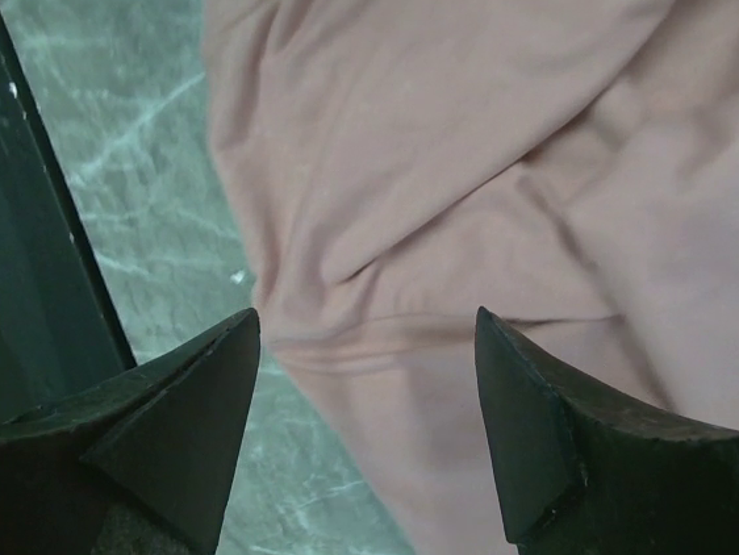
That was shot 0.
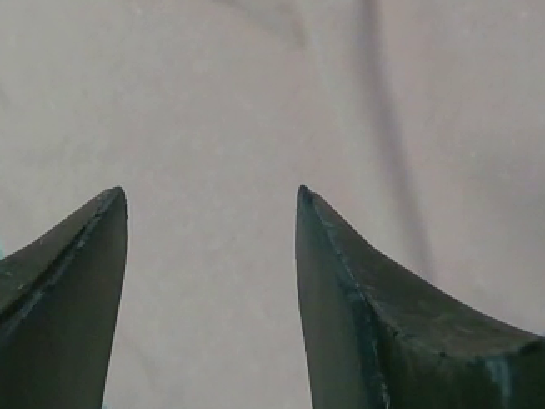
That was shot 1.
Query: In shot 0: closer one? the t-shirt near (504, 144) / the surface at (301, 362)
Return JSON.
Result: {"answer": "t-shirt near (504, 144)"}
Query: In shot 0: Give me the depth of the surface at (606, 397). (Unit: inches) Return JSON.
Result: {"answer_in": 3.3}
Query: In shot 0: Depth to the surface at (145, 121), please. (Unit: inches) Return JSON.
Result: {"answer_in": 9.7}
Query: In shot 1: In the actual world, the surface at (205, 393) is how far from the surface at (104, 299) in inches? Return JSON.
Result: {"answer_in": 8.1}
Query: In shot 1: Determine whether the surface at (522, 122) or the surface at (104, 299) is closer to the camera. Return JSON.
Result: {"answer": "surface at (104, 299)"}
